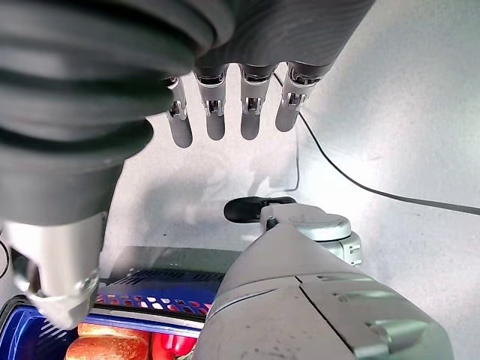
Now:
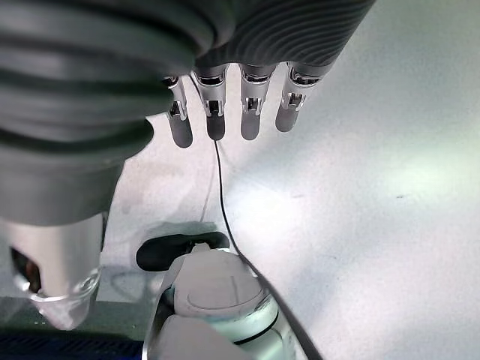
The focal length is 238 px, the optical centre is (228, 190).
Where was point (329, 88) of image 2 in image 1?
[405, 45]
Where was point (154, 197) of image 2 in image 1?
[243, 171]
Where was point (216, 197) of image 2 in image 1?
[294, 166]
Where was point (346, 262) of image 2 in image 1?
[430, 218]
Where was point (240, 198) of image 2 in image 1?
[317, 165]
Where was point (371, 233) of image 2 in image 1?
[460, 189]
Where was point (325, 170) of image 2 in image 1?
[404, 130]
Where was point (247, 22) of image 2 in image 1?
on the gripper
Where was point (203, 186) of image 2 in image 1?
[282, 158]
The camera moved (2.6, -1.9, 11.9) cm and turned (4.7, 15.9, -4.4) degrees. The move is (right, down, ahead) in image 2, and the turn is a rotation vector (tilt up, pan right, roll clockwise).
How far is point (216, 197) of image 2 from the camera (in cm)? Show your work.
In image 1: (294, 166)
Lens distortion: small
Without the rotation = (294, 166) rotated by (-4.7, -15.9, 4.4) degrees = (227, 189)
Parallax in x = 227 - 216 = 11 px
Pixels from centre = 227 - 228 = -1 px
Depth = (focal length * move right - pixels from centre * move ahead) / parallax = (238 * 2.6 - (-1) * 11.9) / 11 = (618.8 - (-11.9)) / 11 = 630.7 / 11 = 57.3 cm
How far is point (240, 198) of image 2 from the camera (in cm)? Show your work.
In image 1: (317, 165)
Lens distortion: small
Without the rotation = (317, 165) rotated by (-4.7, -15.9, 4.4) degrees = (248, 190)
Parallax in x = 248 - 240 = 8 px, too small to triangulate
Depth by eye: about 57.2 cm
